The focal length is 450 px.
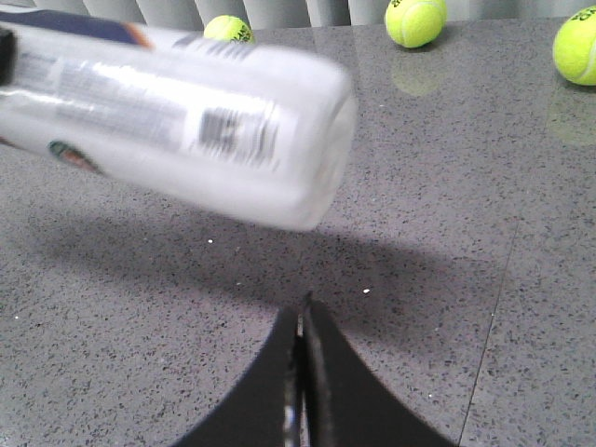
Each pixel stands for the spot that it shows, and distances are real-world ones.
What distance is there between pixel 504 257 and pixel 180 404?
21.7cm

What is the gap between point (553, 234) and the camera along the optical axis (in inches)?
11.46

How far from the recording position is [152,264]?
372mm

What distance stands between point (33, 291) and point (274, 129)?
324 millimetres

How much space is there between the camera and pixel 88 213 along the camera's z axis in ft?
1.49

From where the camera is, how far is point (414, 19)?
1.604ft

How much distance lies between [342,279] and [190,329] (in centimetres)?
10.9

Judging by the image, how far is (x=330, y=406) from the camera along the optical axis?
0.233 ft

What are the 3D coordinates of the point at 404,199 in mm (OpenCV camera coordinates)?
(79, -11, 350)

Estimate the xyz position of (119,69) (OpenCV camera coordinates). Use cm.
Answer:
(-7.5, -5.9, 18.9)

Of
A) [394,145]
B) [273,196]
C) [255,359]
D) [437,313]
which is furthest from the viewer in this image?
[394,145]

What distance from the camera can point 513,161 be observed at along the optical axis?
0.35 metres

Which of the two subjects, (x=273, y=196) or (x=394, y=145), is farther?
(x=394, y=145)

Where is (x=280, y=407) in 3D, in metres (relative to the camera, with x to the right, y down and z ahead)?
(-0.003, 0.030, 0.071)

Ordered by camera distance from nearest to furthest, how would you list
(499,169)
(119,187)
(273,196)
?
(273,196) < (499,169) < (119,187)

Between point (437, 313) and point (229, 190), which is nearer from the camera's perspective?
point (229, 190)

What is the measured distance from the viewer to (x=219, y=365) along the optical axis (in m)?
0.28

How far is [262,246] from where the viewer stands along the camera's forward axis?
35.3 cm

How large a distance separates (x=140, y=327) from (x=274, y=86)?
0.23 metres

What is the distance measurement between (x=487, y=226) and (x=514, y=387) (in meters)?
0.11

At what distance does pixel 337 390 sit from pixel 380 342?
7.94 inches

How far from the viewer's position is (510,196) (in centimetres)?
32.3

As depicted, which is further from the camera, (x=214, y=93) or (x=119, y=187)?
(x=119, y=187)
